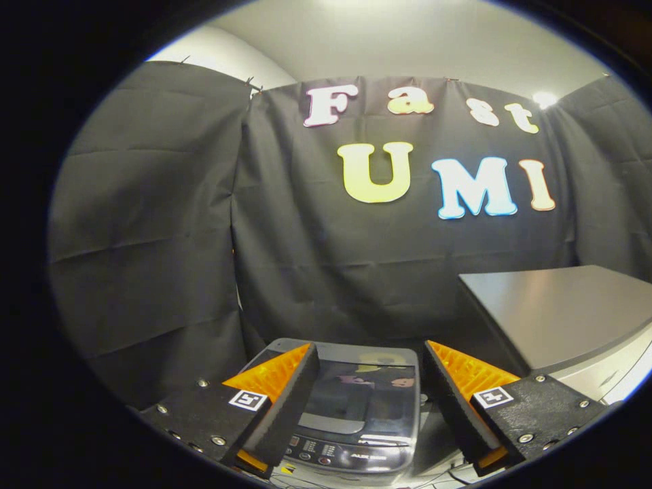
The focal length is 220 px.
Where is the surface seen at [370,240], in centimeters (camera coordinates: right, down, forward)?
(17.3, -2.0, 86.1)

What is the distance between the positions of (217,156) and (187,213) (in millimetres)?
318

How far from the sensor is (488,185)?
2.400ft

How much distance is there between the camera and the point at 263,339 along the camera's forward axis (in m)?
0.884

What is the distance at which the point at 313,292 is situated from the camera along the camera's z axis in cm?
87.8

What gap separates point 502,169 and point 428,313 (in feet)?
2.677

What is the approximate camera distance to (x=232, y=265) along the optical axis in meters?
0.844

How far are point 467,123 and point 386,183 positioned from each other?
57.0cm

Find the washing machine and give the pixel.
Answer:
(351, 415)

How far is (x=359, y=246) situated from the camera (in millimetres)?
864

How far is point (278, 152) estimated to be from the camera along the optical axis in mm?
906

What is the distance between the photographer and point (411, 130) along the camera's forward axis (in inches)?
33.48

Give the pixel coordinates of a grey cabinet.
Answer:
[564,319]

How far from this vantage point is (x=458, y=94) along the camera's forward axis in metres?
0.768

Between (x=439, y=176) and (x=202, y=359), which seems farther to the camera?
(x=439, y=176)

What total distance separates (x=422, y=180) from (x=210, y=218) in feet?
2.851

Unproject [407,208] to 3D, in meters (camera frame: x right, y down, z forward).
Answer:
(0.322, -0.169, 0.845)

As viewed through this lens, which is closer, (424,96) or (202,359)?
(202,359)
